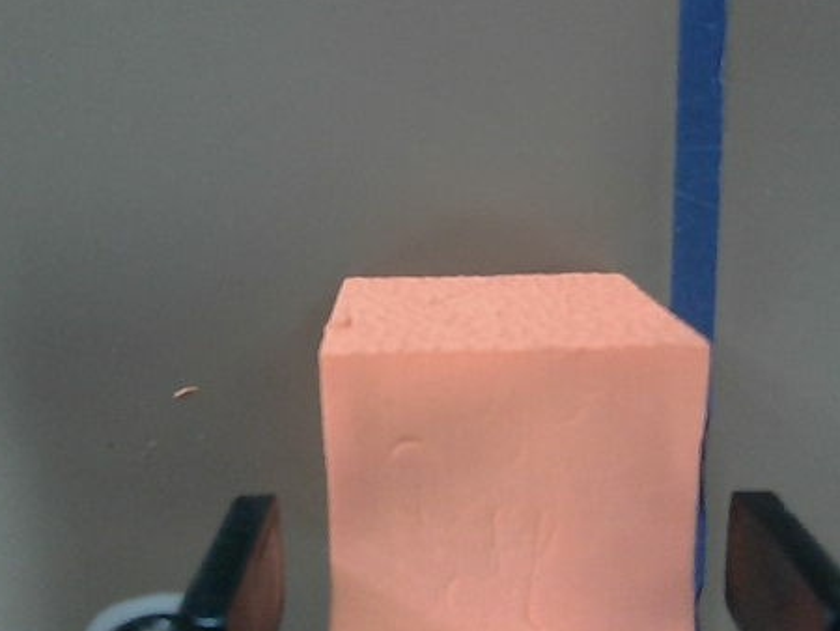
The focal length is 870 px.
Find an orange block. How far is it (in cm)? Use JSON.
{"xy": [514, 417], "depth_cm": 13.1}
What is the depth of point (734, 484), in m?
0.202
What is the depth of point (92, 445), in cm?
19.4
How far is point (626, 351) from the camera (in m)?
0.130
